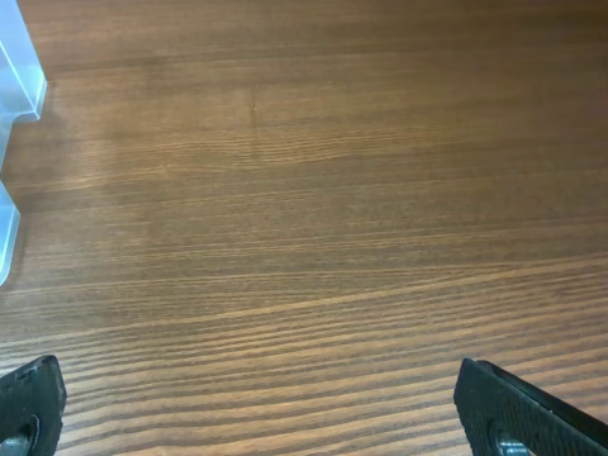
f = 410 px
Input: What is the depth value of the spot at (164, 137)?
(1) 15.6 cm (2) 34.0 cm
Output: (2)
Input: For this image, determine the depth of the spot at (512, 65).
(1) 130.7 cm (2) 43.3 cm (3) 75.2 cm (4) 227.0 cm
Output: (2)
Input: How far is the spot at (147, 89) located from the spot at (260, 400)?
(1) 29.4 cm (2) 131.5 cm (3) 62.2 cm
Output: (1)
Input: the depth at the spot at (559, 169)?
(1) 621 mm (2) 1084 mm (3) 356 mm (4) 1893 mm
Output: (3)
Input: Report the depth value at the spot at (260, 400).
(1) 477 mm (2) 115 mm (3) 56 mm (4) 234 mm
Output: (4)
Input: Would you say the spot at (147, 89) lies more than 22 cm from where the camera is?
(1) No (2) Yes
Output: (2)
